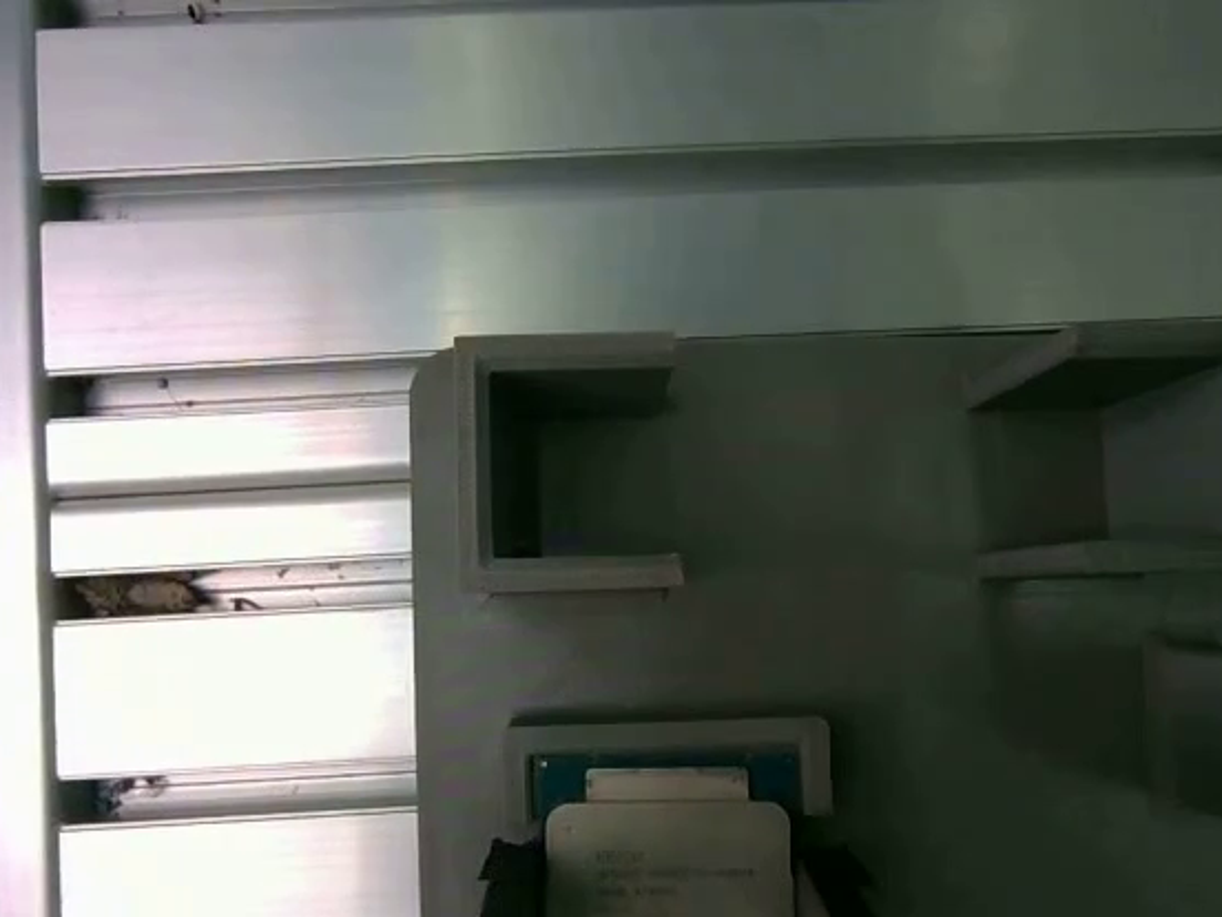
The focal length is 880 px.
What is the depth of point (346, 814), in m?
0.169
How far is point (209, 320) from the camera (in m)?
0.173
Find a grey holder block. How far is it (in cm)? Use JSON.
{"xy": [1132, 441], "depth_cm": 16.0}
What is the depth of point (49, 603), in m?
0.172
